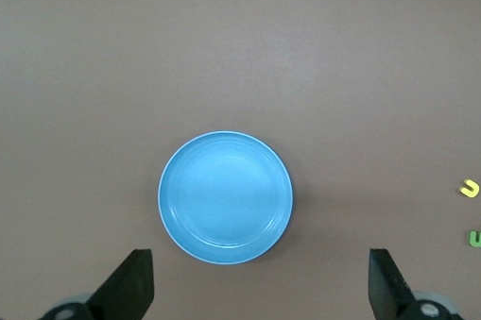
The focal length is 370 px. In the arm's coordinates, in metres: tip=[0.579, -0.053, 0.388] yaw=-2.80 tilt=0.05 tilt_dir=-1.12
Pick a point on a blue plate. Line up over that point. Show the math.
Blue plate: pixel (224, 187)
Going straight down, the gripper lands at: (280, 149)
Offset right in the image ≈ -0.086 m
Offset up in the image ≈ -0.055 m
Image right, in the arm's axes = (cos(yaw), sin(yaw)) = (cos(-2.80), sin(-2.80)) = (-0.942, -0.335)
Image up, in the arm's axes = (-sin(yaw), cos(yaw)) = (0.335, -0.942)
Move = offset right · image right + offset up · image up = -0.086 · (-0.942, -0.335) + (-0.055) · (0.335, -0.942) = (0.063, 0.081) m
Goal = tip + move = (0.579, -0.053) + (0.063, 0.081) = (0.642, 0.028) m
Distance to move = √(0.063² + 0.081²) = 0.103 m
Lined up already (within 0.02 m)? 0.103 ≥ 0.02, so no
